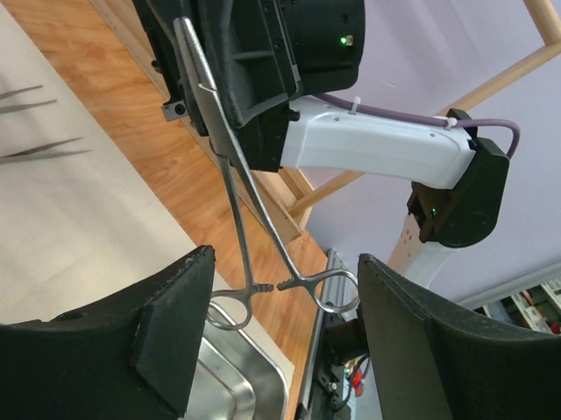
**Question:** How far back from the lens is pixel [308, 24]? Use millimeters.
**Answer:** Approximately 240 millimeters.

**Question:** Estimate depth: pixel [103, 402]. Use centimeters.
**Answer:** Around 6.6 centimeters.

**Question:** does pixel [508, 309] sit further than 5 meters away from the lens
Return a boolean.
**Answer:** false

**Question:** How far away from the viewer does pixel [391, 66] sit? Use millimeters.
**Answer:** 697 millimeters, roughly.

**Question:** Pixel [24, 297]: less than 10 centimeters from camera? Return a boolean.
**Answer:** false

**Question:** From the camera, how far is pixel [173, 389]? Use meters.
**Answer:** The camera is 0.098 meters from pixel [173, 389].

